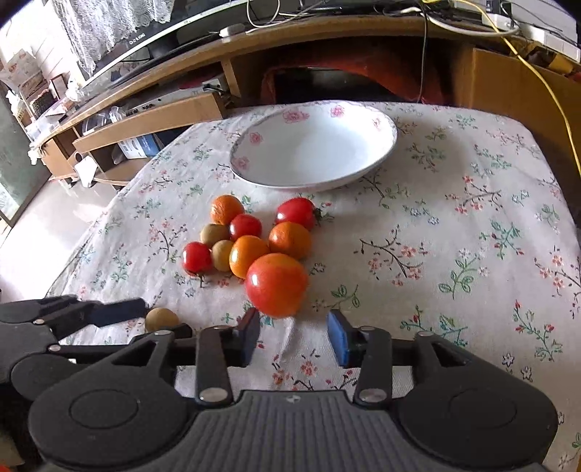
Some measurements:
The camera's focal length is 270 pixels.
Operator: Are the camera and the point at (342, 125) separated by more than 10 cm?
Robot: yes
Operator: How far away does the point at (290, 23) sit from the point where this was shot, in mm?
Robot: 357 mm
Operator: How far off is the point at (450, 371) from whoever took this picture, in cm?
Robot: 6.0 cm
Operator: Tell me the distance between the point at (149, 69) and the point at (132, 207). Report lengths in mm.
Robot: 507 mm
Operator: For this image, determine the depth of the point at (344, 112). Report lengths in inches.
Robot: 12.2 in
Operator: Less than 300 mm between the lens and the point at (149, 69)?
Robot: no
